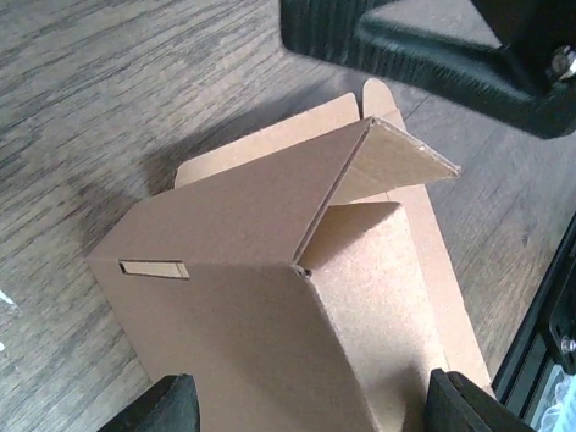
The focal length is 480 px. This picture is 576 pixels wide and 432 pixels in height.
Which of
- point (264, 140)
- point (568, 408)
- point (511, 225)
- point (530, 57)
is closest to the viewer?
point (530, 57)

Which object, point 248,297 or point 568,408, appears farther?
point 568,408

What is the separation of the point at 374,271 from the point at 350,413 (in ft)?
0.09

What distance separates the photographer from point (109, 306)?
0.18m

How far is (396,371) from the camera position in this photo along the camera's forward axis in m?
0.09

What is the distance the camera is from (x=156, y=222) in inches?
5.84

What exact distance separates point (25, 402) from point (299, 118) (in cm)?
16.5

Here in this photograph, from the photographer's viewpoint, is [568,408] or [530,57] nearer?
[530,57]

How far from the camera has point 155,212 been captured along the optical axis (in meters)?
0.16

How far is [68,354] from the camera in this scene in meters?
0.17

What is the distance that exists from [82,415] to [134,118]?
11.4cm

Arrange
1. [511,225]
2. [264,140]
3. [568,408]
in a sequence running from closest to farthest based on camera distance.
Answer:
[264,140]
[511,225]
[568,408]

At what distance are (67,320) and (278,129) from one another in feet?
0.40

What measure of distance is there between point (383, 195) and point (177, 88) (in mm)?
130

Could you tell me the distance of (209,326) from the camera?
11.2 cm

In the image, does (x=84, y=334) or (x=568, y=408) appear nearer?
(x=84, y=334)

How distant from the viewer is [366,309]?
0.270 feet

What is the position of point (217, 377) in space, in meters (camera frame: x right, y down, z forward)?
(-0.018, 0.042, 0.125)

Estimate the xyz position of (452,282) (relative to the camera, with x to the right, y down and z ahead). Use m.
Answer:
(0.108, 0.044, 0.308)

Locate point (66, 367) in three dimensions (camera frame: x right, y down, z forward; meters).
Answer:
(-0.079, 0.055, 0.173)

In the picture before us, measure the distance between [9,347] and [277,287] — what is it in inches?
5.01

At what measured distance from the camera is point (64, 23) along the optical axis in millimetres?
182

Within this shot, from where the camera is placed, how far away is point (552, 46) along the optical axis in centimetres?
10.5
